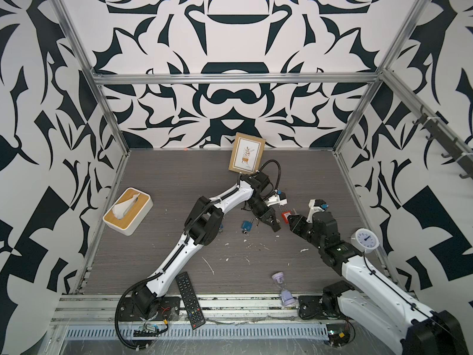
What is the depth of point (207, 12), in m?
0.781
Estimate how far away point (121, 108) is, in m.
1.082
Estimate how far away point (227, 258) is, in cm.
86.8
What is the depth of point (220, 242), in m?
0.911
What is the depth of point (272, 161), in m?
0.938
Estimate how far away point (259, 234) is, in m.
0.935
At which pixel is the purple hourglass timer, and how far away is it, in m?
(287, 300), 0.747 m
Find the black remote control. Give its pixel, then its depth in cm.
(195, 316), 73.0 cm
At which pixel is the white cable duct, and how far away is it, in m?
(95, 332), 0.714 m
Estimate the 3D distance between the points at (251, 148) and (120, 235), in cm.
69.0
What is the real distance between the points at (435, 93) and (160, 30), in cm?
95.4
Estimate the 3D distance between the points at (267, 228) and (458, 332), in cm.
58.0
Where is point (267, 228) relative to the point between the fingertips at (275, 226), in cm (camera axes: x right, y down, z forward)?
-3.0, 1.0, 0.0
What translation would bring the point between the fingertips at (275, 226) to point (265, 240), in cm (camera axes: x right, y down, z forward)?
-4.5, 5.4, -2.2
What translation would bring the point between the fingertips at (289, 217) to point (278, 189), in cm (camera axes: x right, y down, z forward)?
-3.0, -10.7, 5.8
